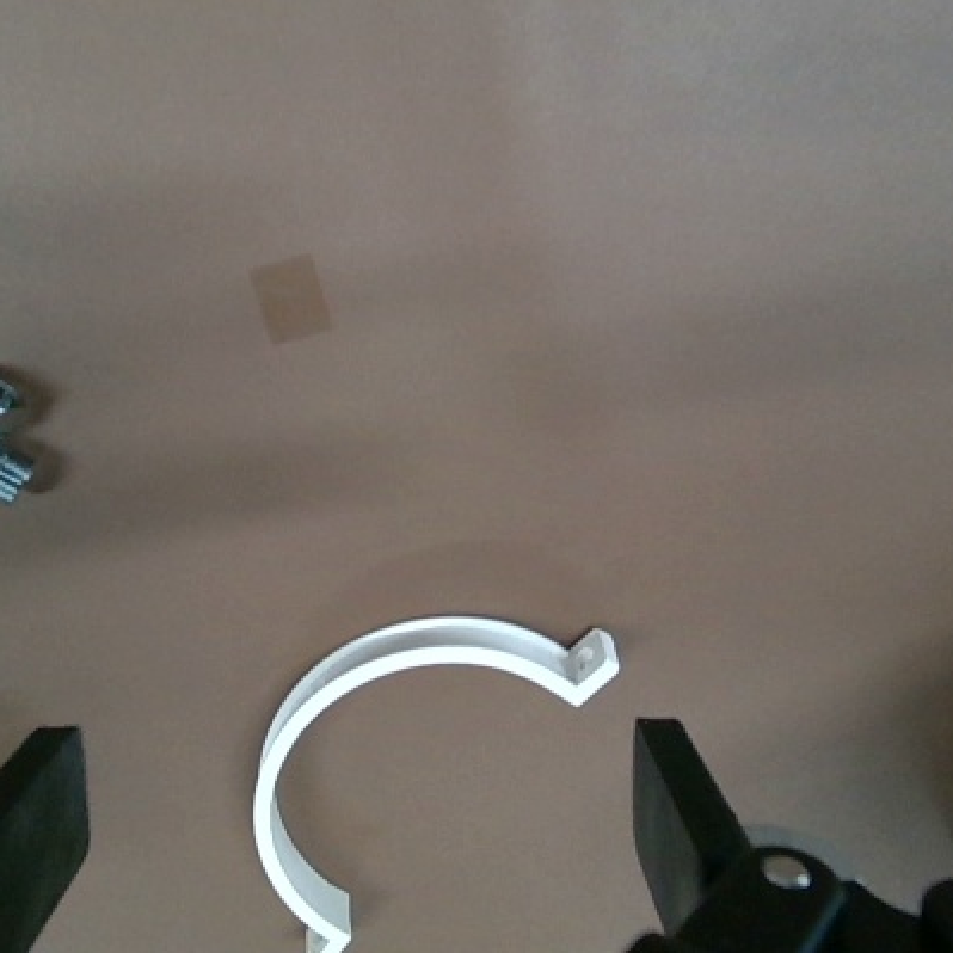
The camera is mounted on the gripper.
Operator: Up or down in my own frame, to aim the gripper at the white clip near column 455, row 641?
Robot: In the end effector's frame, the vertical direction toward the white clip near column 455, row 641 is down.
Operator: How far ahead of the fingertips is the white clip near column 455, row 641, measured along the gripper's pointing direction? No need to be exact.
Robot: That'd be 21 centimetres.
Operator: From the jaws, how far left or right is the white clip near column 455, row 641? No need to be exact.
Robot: Roughly 2 centimetres to the right for the white clip near column 455, row 641.
